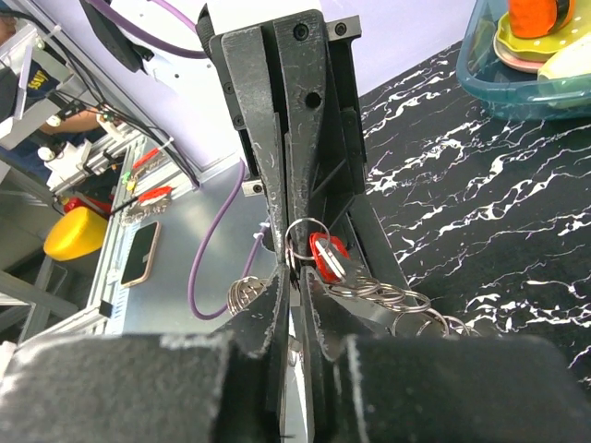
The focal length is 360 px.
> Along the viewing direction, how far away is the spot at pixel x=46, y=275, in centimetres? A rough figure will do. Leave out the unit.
223
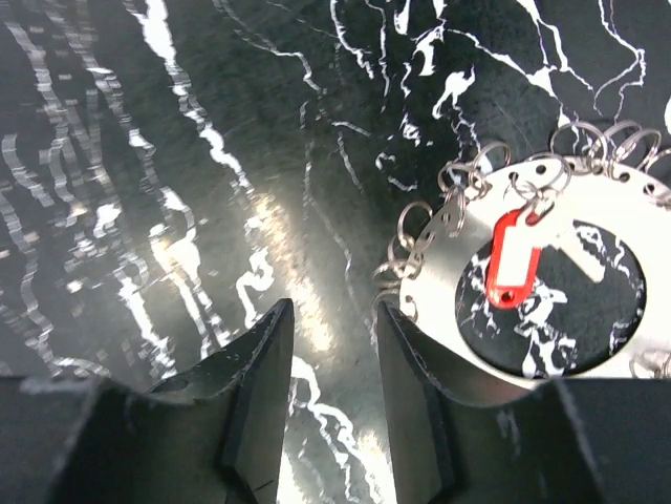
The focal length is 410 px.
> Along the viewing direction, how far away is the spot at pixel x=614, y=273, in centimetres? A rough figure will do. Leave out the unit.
19
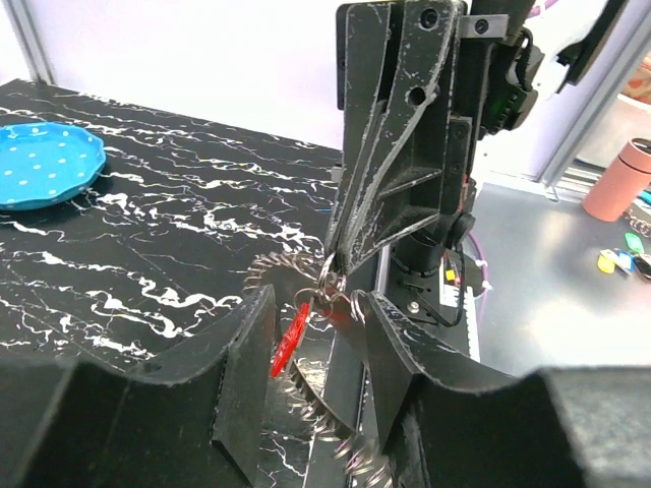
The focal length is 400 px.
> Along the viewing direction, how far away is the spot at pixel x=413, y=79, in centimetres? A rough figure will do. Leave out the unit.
17
